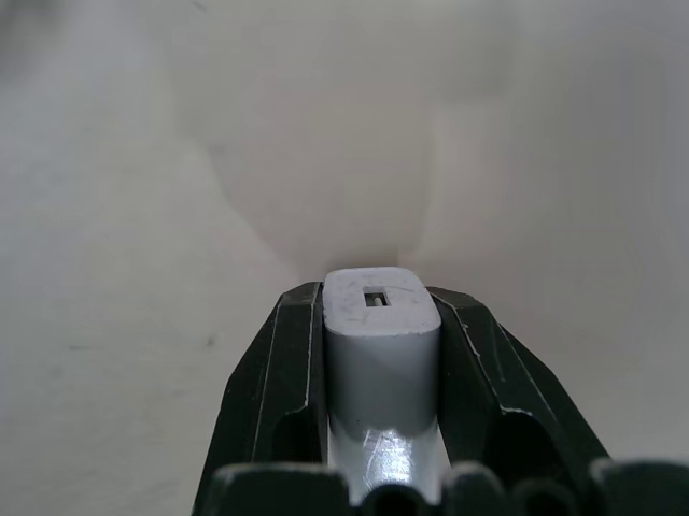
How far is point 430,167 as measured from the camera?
113 millimetres

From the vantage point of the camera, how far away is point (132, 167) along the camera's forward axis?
0.108 metres

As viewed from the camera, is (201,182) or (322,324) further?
(201,182)

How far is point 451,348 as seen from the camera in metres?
0.073

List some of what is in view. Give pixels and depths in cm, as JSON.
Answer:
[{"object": "white charger", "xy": [379, 323], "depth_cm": 7.7}]

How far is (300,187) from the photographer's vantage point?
0.112m

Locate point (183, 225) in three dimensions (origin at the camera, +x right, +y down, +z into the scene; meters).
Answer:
(-0.041, -0.009, 0.113)

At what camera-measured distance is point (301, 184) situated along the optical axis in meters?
0.112

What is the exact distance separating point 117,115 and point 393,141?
0.226 feet

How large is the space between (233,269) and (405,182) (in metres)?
0.053

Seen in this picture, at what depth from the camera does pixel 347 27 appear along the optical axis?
0.100 metres

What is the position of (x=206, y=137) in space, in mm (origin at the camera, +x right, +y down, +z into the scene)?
(-34, -30, 107)

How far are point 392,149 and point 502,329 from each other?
0.057m

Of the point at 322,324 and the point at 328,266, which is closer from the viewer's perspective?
the point at 322,324

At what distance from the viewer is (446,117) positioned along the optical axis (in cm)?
10.9

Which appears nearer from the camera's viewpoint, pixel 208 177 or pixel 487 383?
pixel 487 383

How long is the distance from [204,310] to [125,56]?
0.068 m

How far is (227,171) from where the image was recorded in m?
0.110
